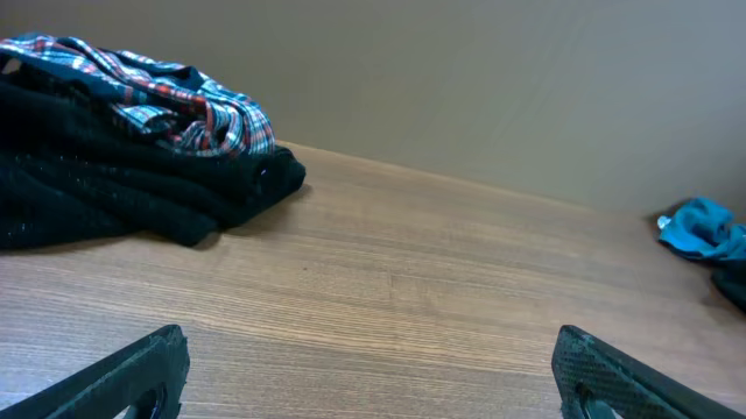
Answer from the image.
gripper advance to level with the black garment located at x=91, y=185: 0.220 meters.
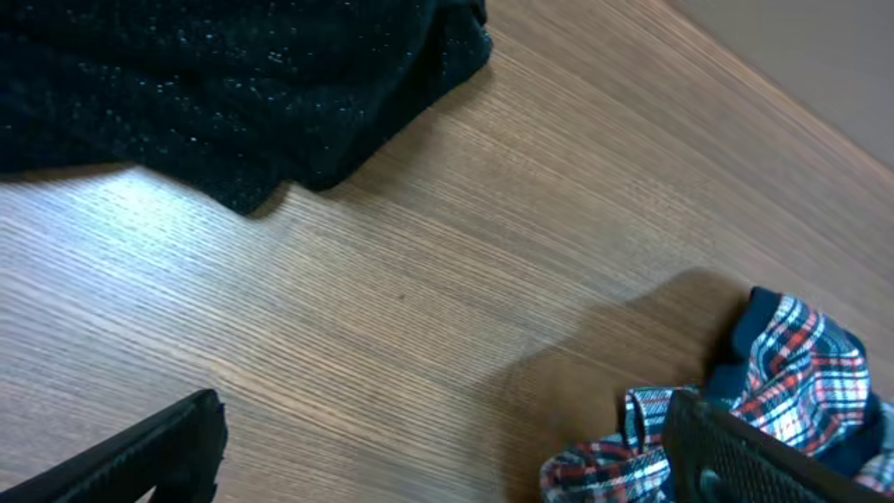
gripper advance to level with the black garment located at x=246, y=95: 0.141 meters.
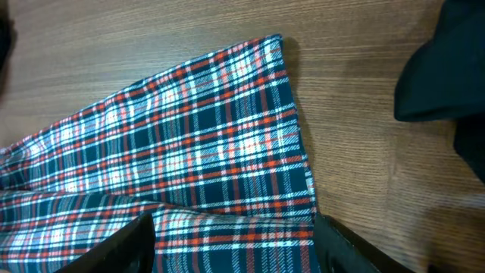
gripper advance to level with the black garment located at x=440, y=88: 0.048 meters.
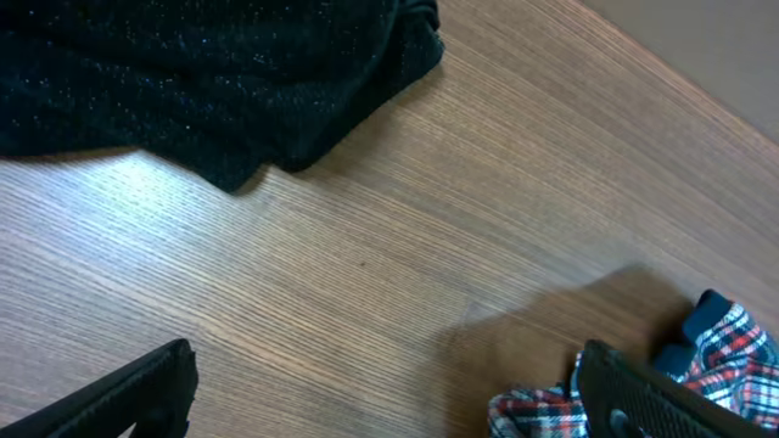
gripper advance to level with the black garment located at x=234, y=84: 0.144 meters.
